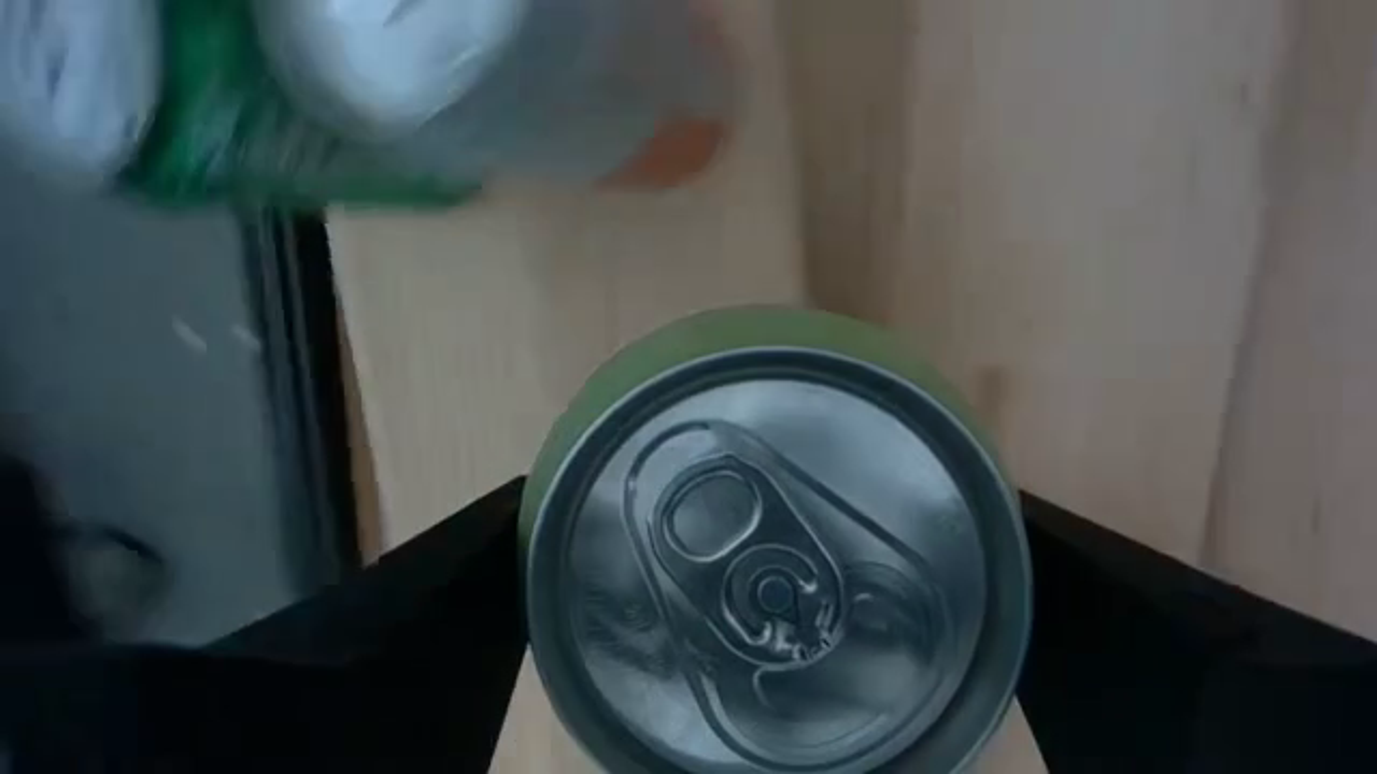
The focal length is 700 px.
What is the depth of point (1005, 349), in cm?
25.3
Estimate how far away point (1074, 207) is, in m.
0.237
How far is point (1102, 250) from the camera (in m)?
0.237
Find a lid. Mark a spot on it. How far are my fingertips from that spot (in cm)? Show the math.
Where the fingertips would meet: at (757, 515), depth ≈ 11.0 cm
Lid: at (767, 562), depth ≈ 7.6 cm
Forward = object depth - fingertip depth = 7.6 - 11.0 = -3.4 cm
Right of the fingertips ≈ -0.2 cm
Down from the fingertips ≈ -0.1 cm
Distance = √(forward² + right² + down²) = √((-3.4)² + (-0.2)² + (-0.1)²) = 3.4 cm
